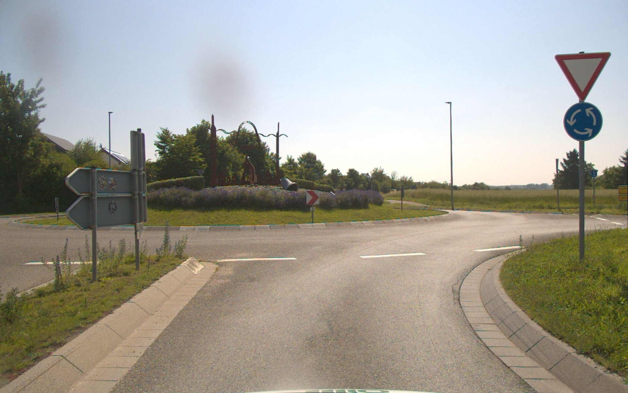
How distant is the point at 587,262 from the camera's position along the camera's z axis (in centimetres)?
816

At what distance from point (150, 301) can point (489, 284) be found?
16.3 feet

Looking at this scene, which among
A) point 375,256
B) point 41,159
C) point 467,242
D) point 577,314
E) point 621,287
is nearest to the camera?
point 577,314

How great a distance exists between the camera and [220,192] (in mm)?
22157

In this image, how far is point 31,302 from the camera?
581 cm

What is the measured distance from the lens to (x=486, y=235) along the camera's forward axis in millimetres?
15546

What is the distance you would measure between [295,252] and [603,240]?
288 inches

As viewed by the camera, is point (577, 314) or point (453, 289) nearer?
point (577, 314)

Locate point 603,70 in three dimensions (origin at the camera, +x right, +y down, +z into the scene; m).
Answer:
(4.53, -1.85, 8.42)

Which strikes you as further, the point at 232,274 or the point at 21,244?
the point at 21,244

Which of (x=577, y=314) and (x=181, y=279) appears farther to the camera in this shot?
(x=181, y=279)

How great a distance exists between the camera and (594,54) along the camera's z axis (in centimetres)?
845

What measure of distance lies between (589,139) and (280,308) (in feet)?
18.3

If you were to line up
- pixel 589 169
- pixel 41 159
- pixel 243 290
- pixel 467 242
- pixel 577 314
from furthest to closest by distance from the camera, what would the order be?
pixel 41 159 > pixel 589 169 > pixel 467 242 > pixel 243 290 > pixel 577 314

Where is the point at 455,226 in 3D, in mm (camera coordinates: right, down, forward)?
(4817, 1116, 18686)

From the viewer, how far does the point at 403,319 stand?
6.21 m

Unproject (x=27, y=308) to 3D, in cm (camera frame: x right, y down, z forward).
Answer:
(-301, 113, 547)

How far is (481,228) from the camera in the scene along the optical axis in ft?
59.3

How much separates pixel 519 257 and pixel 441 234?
6206mm

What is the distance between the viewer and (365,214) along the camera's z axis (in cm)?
2311

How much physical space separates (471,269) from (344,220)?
11639 mm

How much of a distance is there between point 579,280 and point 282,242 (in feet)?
26.0

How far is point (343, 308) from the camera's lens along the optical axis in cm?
678
